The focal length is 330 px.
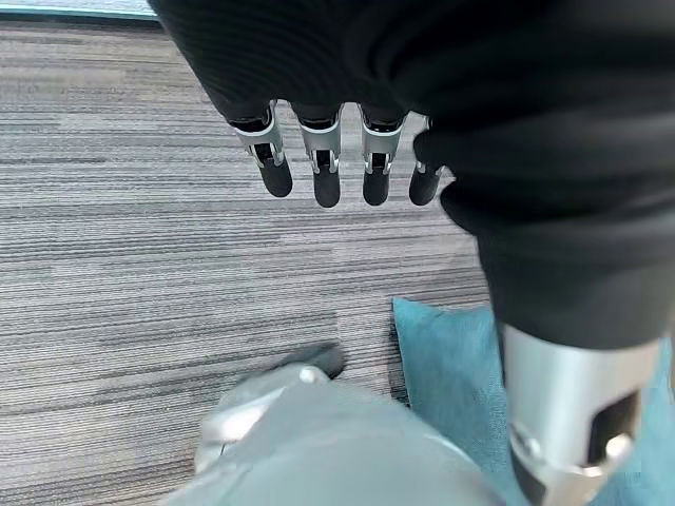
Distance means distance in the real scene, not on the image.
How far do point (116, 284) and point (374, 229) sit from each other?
1.464 feet

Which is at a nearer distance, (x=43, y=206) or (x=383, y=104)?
(x=383, y=104)

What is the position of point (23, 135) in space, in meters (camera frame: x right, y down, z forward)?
(-0.530, -0.225, 0.540)

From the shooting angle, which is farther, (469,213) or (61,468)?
(61,468)

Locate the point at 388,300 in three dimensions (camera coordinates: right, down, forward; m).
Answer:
(0.081, 0.054, 0.611)

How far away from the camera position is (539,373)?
0.228 feet

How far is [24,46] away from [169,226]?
16.37 inches

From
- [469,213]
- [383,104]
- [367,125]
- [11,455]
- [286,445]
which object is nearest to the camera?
[469,213]

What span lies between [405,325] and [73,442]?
531mm

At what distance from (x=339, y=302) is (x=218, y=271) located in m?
0.213

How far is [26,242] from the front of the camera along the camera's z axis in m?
0.510

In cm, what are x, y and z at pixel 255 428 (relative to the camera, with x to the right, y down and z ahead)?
(-7.3, 12.8, 27.0)

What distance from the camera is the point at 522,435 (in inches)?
3.14

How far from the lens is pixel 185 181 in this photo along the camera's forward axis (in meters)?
0.581

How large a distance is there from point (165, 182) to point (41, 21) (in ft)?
1.253

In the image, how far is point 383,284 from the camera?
61.6 cm

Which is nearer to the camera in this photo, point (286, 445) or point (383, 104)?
point (383, 104)

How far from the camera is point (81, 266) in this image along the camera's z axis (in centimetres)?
51.9

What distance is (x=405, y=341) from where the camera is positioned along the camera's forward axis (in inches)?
23.17

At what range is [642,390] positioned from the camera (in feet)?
0.221

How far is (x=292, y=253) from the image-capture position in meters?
0.592

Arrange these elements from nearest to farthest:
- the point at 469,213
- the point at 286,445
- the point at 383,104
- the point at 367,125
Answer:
the point at 469,213 < the point at 383,104 < the point at 367,125 < the point at 286,445

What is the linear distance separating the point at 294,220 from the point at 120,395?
0.385 m
